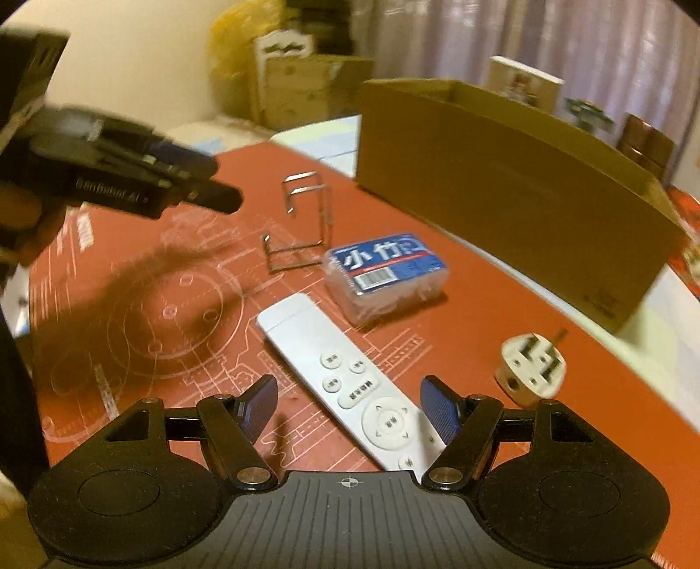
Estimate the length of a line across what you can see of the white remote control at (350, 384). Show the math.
Physical size ≈ 3.7 cm
Opposite edges: (326, 409), (372, 363)
Apparent size = √((372 − 326)² + (409 − 363)²) = 65 px
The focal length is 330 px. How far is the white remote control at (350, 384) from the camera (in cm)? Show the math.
Distance = focal length × physical size / apparent size = 330 × 3.7 / 65 = 18.8 cm
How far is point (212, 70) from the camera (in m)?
1.179
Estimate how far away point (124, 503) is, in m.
0.040
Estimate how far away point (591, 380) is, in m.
0.205
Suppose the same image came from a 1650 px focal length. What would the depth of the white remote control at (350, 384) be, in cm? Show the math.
Distance = focal length × physical size / apparent size = 1650 × 3.7 / 65 = 93.9 cm
